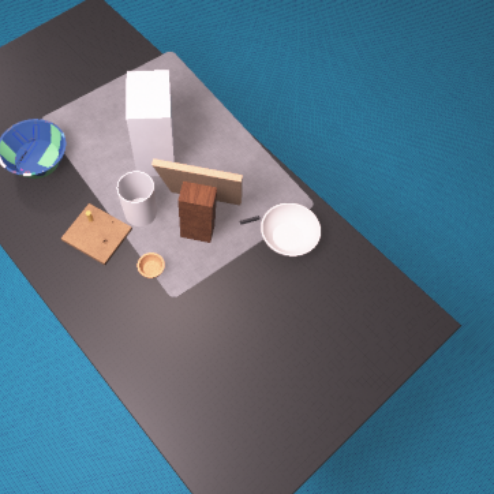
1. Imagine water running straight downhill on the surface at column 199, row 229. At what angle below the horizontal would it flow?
roughly 90°
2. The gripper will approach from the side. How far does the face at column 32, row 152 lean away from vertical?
roughly 90°
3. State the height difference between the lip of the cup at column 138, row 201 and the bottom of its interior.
roughly 9.3 centimeters
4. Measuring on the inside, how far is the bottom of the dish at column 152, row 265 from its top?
roughly 1.7 centimeters
